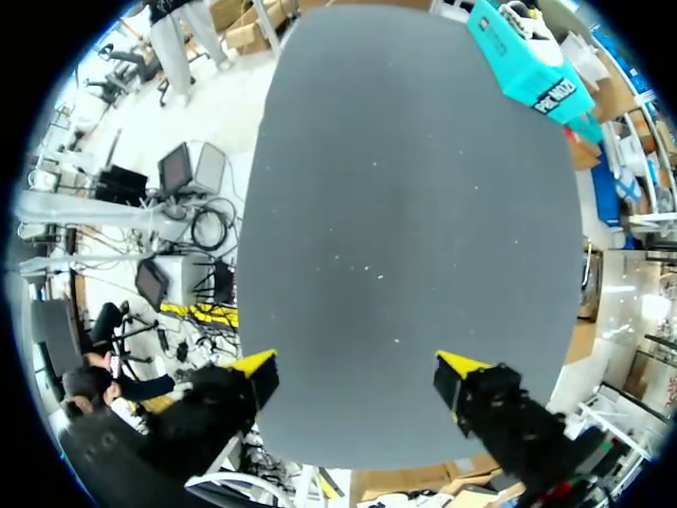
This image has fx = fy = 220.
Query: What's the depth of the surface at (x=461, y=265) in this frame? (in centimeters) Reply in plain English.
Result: In camera coordinates, the surface at (x=461, y=265) has a depth of 30.2 centimeters.
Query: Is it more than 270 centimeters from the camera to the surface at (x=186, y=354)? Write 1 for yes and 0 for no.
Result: 0
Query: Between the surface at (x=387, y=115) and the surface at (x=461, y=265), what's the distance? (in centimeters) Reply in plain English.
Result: The distance from the surface at (x=387, y=115) to the surface at (x=461, y=265) is 26.3 centimeters.
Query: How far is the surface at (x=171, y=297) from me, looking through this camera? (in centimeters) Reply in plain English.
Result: The camera depth at the surface at (x=171, y=297) is 76.5 centimeters.
